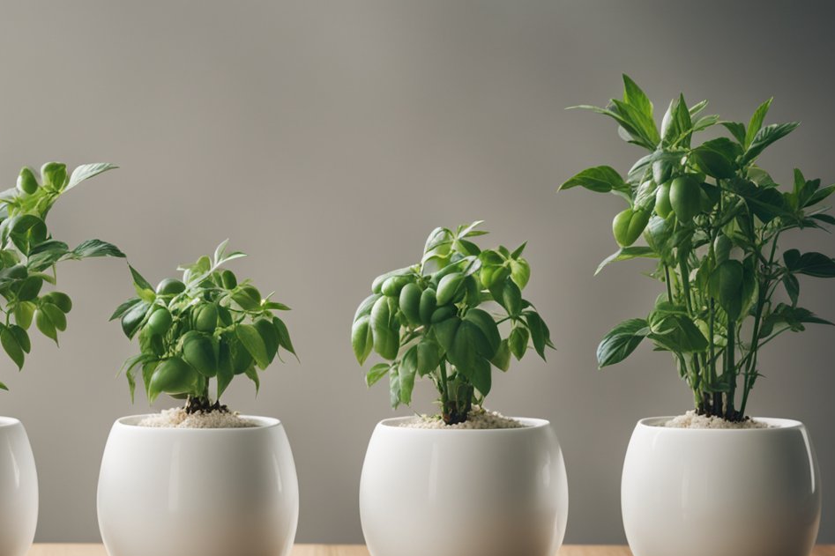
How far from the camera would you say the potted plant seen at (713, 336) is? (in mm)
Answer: 1174
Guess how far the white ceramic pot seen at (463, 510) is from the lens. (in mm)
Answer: 1145
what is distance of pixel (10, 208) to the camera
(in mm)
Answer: 1181
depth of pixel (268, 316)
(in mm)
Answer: 1205
